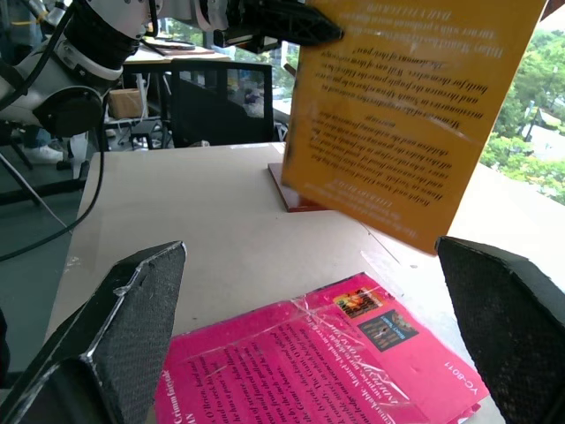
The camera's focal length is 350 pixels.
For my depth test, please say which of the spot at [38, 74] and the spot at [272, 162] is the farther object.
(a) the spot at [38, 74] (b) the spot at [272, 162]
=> b
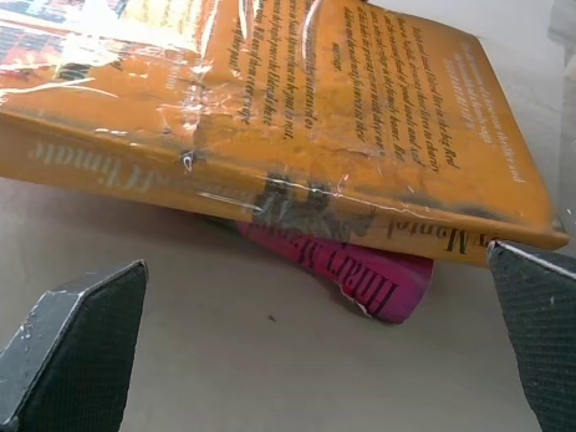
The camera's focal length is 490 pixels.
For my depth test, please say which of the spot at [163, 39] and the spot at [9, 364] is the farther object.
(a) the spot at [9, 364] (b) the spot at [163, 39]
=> b
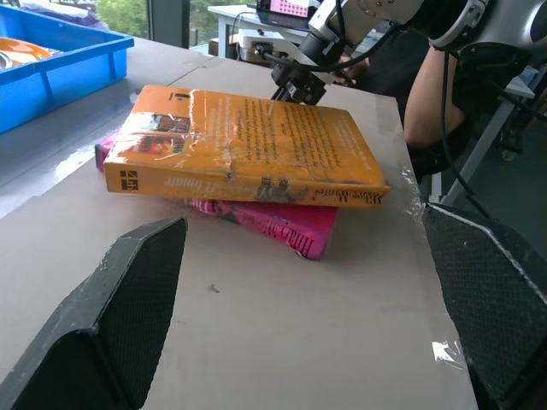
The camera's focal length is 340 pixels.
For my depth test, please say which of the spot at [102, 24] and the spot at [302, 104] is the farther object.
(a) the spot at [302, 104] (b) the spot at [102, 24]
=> b
